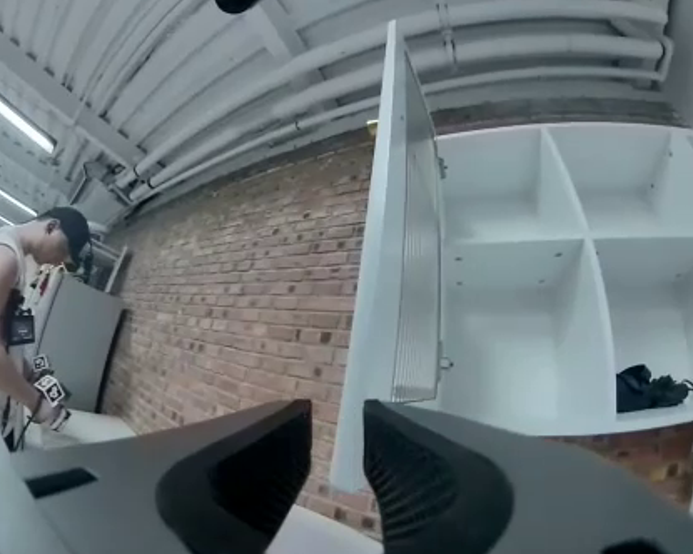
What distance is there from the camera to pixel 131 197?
1951 mm

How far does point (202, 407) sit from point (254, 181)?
127.3 cm

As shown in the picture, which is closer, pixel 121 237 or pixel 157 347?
pixel 157 347

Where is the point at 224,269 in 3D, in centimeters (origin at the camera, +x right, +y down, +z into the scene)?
(-61.6, -3.9, 120.0)

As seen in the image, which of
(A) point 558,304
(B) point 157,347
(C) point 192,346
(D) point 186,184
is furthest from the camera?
(D) point 186,184

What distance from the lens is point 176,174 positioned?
64.47 inches

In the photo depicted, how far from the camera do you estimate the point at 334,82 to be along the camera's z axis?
3.298 feet

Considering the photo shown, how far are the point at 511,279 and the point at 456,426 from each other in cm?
58.2

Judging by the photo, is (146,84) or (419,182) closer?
(419,182)

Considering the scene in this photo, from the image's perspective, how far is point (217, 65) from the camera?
1.229m

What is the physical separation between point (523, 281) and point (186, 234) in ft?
6.118

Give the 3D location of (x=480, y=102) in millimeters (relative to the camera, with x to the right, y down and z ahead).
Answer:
(651, -843, 1008)

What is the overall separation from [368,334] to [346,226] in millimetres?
889

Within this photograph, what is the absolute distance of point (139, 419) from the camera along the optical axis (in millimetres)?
1040

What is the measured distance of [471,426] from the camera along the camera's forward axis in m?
0.068

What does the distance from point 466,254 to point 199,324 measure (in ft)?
3.883

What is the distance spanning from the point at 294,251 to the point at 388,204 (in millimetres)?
915

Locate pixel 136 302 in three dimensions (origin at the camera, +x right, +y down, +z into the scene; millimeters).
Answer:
(-1544, 190, 1525)

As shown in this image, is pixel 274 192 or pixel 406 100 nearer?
pixel 406 100

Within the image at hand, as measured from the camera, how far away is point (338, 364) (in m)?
0.770

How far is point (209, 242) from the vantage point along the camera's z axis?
1.370 m

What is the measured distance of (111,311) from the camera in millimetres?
1388

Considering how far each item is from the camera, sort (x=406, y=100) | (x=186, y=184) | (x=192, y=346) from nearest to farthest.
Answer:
(x=406, y=100)
(x=192, y=346)
(x=186, y=184)
